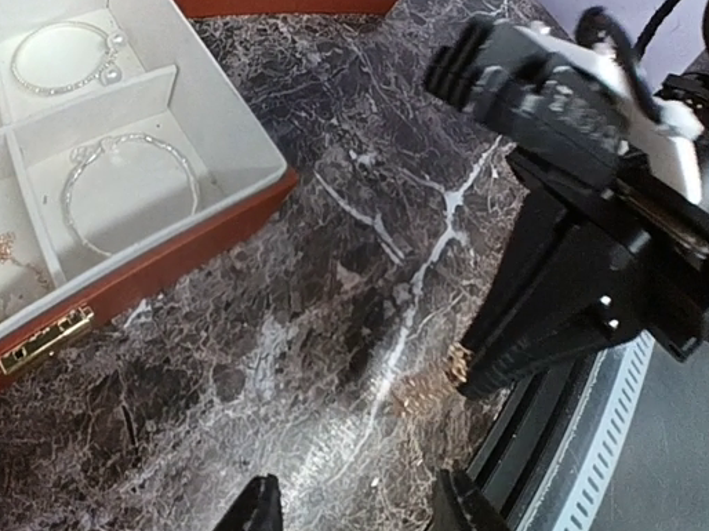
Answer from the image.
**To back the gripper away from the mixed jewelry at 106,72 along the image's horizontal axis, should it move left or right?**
Right

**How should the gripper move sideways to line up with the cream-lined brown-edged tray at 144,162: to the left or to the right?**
Left

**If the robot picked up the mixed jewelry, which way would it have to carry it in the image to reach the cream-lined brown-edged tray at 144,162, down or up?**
Down

